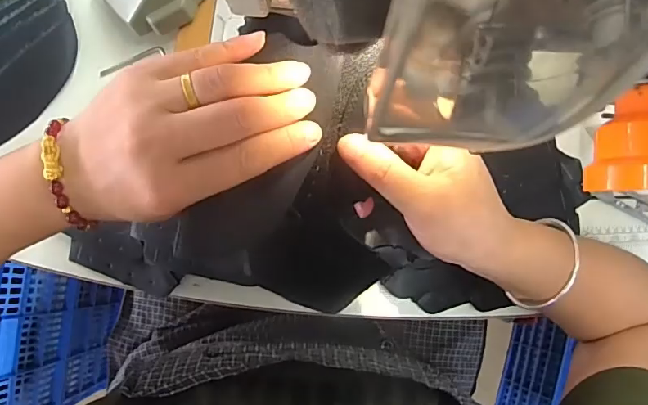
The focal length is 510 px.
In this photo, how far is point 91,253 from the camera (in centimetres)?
41.4

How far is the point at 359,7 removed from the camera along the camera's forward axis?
0.361 ft

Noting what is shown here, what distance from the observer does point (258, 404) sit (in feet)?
0.952

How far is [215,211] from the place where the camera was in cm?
25.3

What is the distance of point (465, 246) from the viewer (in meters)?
0.265

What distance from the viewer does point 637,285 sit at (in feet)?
1.102

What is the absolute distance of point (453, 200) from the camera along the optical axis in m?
0.252

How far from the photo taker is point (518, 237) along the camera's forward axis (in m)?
0.281
